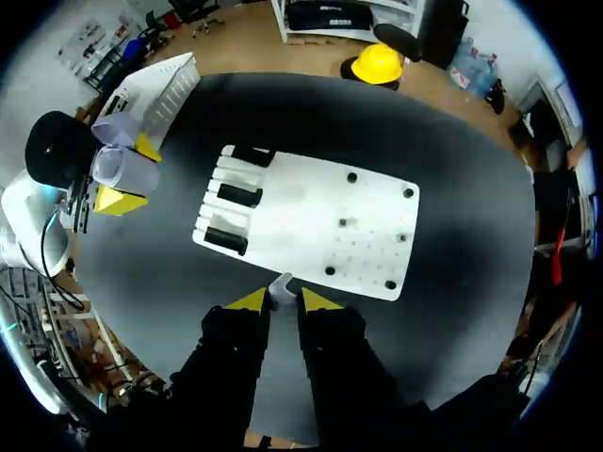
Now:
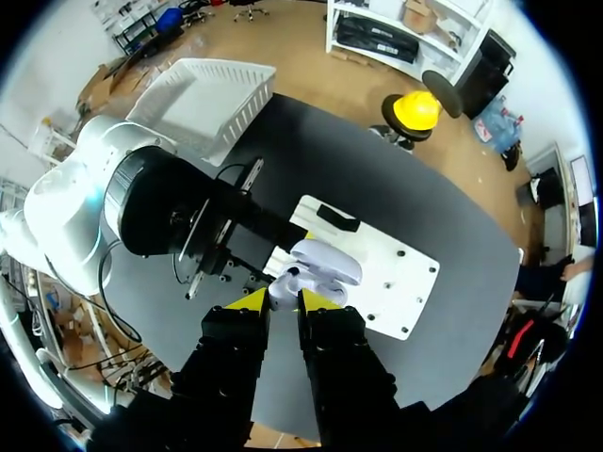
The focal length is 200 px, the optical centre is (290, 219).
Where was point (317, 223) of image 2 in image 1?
[241, 169]
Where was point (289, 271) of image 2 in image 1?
moved
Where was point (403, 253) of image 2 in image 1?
[355, 177]
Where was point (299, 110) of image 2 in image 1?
[223, 79]
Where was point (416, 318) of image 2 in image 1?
[406, 266]
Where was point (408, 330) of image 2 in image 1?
[396, 284]
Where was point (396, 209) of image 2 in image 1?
[335, 133]
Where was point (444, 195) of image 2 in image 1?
[400, 109]
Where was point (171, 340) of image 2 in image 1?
[138, 332]
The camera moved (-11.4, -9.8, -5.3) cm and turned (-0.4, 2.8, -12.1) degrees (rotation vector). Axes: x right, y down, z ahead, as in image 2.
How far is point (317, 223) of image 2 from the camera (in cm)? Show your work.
In image 1: (241, 169)
Lens distortion: small
Corrected for the turn = (241, 169) rotated by (0.4, -2.8, 12.1) degrees = (242, 157)
Shift in x = 242 - 317 = -75 px
Pixels from centre = 242 - 290 = -48 px
Depth = (focal length * move right - pixels from centre * move ahead) / shift = (200 * (-11.4) - (-48) * (-5.3)) / (-75) = (-2280 - 254.4) / (-75) = -2534.4 / (-75) = 33.8 cm
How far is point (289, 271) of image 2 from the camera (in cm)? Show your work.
In image 1: it moved, so can't triangulate
Depth by eye ≈ 12.7 cm
